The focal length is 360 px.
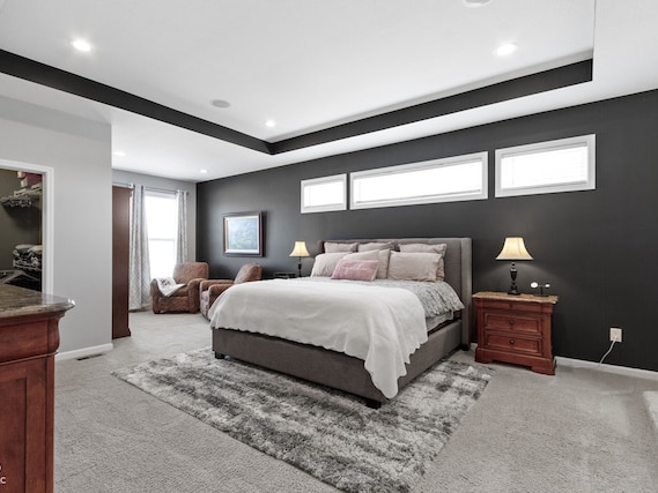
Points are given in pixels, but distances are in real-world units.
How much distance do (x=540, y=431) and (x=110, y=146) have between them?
4.75 m

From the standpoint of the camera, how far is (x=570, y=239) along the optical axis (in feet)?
11.7

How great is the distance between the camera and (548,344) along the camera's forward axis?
10.7 feet

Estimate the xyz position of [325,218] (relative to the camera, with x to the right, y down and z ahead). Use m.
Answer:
(-0.06, -0.42, 5.48)

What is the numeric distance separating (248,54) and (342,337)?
2.38 meters

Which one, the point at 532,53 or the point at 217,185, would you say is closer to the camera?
the point at 532,53

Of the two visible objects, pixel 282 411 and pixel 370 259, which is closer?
pixel 282 411

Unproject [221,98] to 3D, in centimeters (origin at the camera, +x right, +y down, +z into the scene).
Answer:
(-114, -156, 377)

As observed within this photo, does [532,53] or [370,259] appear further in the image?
[370,259]

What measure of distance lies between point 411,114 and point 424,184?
0.92 meters

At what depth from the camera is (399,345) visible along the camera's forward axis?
2.58 meters

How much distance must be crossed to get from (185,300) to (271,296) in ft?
12.0

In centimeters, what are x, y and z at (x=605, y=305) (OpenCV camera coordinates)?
(256, 55, 339)

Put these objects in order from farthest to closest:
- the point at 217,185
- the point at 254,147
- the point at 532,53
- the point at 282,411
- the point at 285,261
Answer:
1. the point at 217,185
2. the point at 285,261
3. the point at 254,147
4. the point at 532,53
5. the point at 282,411

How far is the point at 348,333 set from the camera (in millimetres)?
2571

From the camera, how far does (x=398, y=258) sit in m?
4.11

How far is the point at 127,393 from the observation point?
2764mm

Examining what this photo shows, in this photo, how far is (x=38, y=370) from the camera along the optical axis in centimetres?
114

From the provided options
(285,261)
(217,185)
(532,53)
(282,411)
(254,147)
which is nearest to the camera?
(282,411)

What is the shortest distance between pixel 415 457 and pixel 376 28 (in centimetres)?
279

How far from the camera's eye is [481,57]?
2.98m

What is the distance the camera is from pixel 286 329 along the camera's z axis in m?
2.95

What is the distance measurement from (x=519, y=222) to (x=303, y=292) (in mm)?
2468
